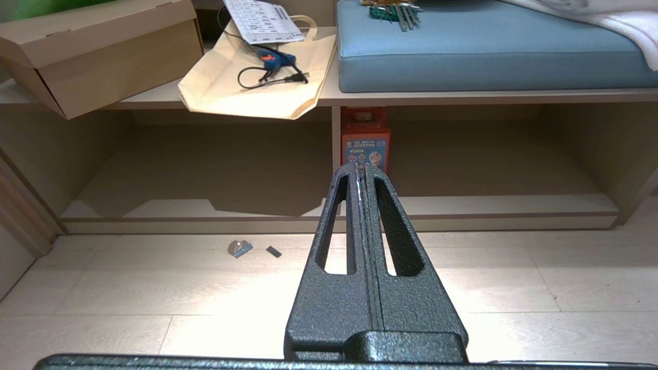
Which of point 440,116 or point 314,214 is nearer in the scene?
point 314,214

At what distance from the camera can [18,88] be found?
2.512 ft

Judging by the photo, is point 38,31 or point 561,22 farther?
point 561,22

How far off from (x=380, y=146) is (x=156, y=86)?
0.57 m

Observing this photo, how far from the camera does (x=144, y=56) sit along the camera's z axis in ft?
2.37

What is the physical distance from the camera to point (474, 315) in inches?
30.96

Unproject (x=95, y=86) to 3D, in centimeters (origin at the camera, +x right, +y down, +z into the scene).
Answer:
(-47.6, -20.7, 67.4)

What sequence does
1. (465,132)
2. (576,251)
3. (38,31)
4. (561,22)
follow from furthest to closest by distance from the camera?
(465,132), (576,251), (561,22), (38,31)

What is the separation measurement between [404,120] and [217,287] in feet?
2.85

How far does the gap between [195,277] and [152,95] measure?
0.46 m

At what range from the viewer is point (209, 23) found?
3.010ft

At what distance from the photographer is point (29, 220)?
0.91 meters

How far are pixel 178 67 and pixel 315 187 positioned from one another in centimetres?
47.5

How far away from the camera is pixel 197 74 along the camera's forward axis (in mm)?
728

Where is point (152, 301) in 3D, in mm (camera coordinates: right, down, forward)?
(-439, 278, 825)

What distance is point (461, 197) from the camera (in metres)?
0.97

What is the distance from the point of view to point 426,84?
0.71m

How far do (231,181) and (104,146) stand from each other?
1.556 ft

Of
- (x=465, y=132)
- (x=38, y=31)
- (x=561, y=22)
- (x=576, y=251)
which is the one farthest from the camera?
(x=465, y=132)

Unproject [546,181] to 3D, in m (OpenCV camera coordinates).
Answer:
(0.654, -0.022, 1.013)

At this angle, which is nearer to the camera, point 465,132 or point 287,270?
point 287,270

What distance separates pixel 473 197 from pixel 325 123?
57.1cm

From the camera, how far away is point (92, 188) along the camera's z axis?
1029 mm
